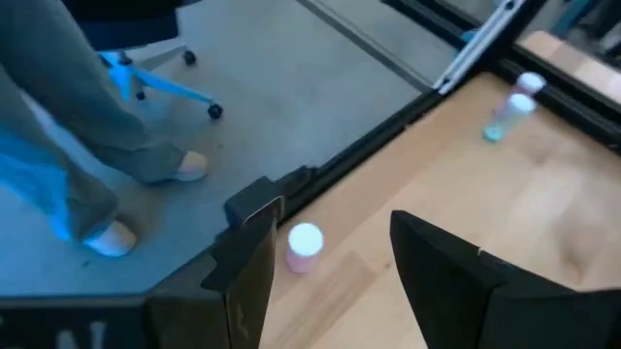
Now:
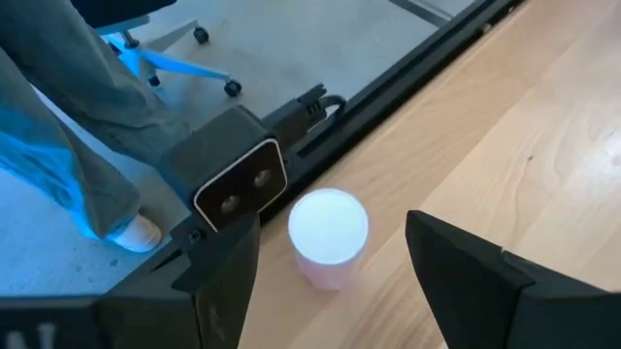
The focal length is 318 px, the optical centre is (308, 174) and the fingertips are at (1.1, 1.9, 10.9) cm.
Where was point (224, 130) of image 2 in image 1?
[258, 193]
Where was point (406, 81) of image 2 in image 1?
[358, 155]
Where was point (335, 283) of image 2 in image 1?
[303, 267]
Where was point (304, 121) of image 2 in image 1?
[296, 184]
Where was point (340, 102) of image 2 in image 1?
[315, 169]
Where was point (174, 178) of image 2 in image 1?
[232, 212]
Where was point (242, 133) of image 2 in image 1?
[266, 193]
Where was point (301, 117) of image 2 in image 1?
[295, 182]
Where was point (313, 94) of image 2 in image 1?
[302, 170]
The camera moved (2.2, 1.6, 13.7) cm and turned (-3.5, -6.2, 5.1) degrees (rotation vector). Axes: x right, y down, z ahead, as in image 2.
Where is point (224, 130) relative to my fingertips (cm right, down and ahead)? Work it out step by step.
Same point in image 1: (258, 193)
Lens distortion: small
With the camera's turn undone = (258, 193) rotated by (3.5, 6.2, -5.1) degrees = (294, 176)
Shift in x = 294 - 224 = 70 px
Pixels from centre = 294 - 308 = -14 px
Depth = (focal length * move right - pixels from centre * move ahead) / shift = (318 * 2.2 - (-14) * 13.7) / 70 = (699.6 - (-191.8)) / 70 = 891.4 / 70 = 12.7 cm
Right of the camera = (x - centre x) * depth / focal length = (224 - 308) * 12.7 / 318 = -3.4 cm
Down from the camera = (y - centre y) * depth / focal length = (130 - 174) * 12.7 / 318 = -1.8 cm
From the fingertips = (right, down, depth) - fingertips = (-3.4, -1.8, 12.7) - (1.1, 1.9, 10.9) = (-4.5, -3.7, 1.8) cm
Between the fingers? no
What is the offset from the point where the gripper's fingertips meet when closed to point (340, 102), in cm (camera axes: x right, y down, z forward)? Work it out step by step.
Same point in image 1: (315, 169)
Lens distortion: small
With the camera's turn undone = (315, 169) rotated by (3.5, 6.2, -5.1) degrees = (348, 147)
Shift in y = 147 - 102 = 45 px
Pixels from centre = 147 - 174 = -27 px
Depth = (focal length * move down - pixels from centre * move ahead) / shift = (318 * 1.6 - (-27) * 13.7) / 45 = (508.8 - (-369.9)) / 45 = 878.7 / 45 = 19.5 cm
Right of the camera = (x - centre x) * depth / focal length = (340 - 308) * 19.5 / 318 = 2.0 cm
Down from the camera = (y - centre y) * depth / focal length = (102 - 174) * 19.5 / 318 = -4.4 cm
From the fingertips = (right, down, depth) - fingertips = (2.0, -4.4, 19.5) - (1.1, 1.9, 10.9) = (0.9, -6.3, 8.6) cm
Between the fingers? no
